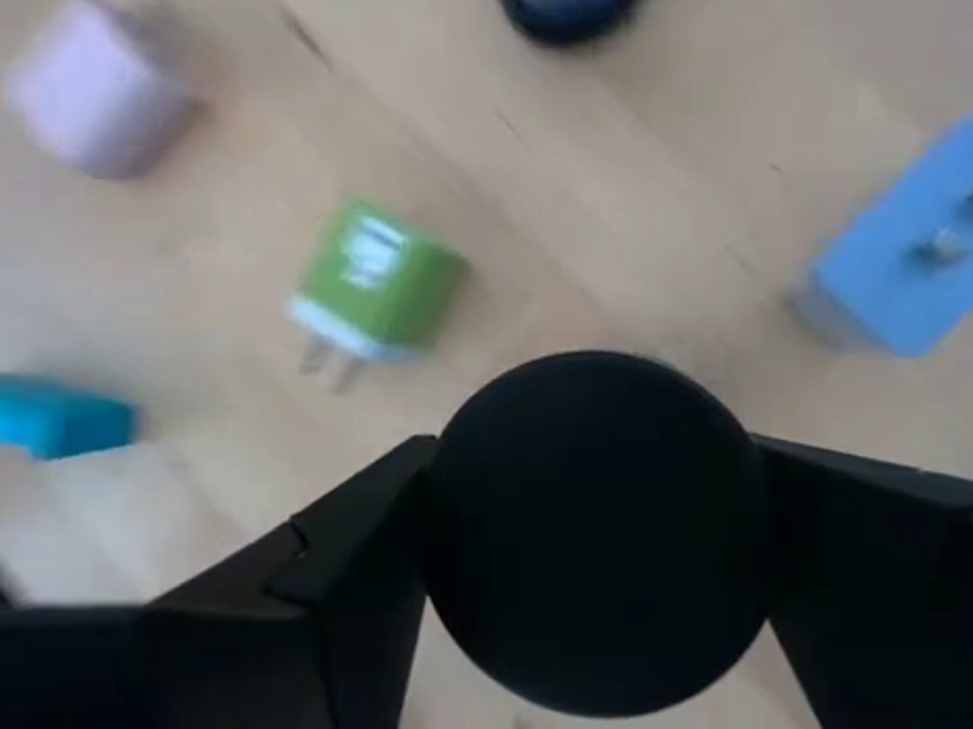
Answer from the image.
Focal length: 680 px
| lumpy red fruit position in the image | not in frame |
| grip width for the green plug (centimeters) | 4.4 |
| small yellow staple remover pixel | small yellow staple remover not visible |
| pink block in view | yes |
